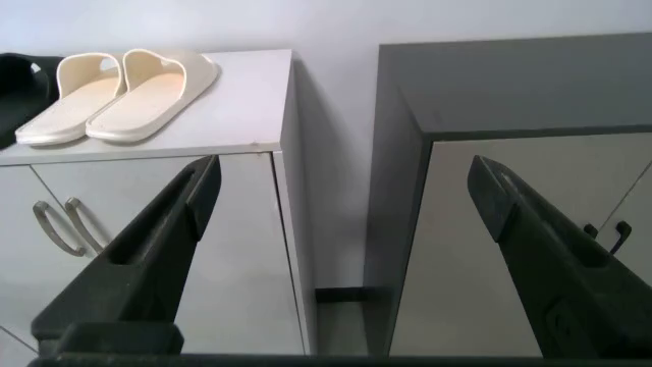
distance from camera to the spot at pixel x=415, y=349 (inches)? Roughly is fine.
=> 25 in
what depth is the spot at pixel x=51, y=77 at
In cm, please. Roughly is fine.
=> 46 cm
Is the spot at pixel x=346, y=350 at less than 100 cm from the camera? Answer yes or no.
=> yes
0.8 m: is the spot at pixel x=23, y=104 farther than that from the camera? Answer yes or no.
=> no
